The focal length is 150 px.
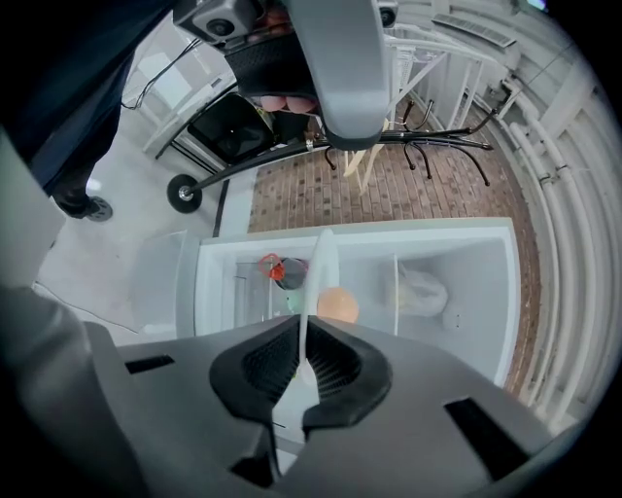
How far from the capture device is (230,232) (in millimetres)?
1050

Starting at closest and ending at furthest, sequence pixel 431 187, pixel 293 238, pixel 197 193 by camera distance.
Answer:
pixel 293 238
pixel 431 187
pixel 197 193

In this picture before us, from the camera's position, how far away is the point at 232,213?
42.82 inches

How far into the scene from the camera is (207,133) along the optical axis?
64.3cm

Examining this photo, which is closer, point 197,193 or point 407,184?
point 407,184

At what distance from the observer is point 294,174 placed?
3.473 ft

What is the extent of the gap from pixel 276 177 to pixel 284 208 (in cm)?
30.2

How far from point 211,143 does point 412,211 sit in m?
1.314

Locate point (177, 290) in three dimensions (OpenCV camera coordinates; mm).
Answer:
(-370, 123, 313)

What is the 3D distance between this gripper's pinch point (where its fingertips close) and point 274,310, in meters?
0.449

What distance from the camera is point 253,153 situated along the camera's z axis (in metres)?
0.853

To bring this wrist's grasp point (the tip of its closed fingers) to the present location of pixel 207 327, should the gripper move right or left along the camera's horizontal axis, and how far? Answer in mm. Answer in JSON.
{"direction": "left", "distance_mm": 299}

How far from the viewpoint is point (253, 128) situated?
0.708 meters

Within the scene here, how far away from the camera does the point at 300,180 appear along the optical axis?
103.5 centimetres

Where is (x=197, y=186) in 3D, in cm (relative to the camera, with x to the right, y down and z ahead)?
(-74.2, -39.1, 78.2)

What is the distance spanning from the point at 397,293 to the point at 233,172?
2.942ft

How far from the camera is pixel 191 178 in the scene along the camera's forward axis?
865 mm

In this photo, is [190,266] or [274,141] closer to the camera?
[190,266]

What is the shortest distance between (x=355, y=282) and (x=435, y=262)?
0.348 m

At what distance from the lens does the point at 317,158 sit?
1044mm

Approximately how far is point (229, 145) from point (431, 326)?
1.427 meters

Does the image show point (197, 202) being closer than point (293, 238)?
No

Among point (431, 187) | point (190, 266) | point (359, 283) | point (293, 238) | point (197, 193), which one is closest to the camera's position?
point (293, 238)

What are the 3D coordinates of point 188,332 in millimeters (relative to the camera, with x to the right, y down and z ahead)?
(-363, 254, 320)

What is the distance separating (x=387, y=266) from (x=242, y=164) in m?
0.864

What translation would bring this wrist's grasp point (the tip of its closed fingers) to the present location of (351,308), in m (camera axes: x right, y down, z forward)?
(0.046, 0.009, 0.029)

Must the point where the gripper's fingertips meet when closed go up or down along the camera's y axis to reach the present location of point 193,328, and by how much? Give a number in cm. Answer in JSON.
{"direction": "down", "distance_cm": 19.7}
